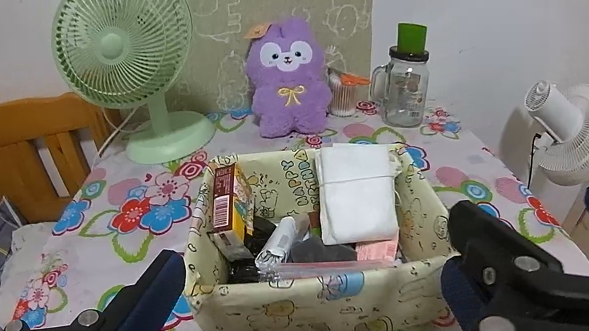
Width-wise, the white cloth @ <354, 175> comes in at 6.8 centimetres.
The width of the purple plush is 12.8 centimetres.
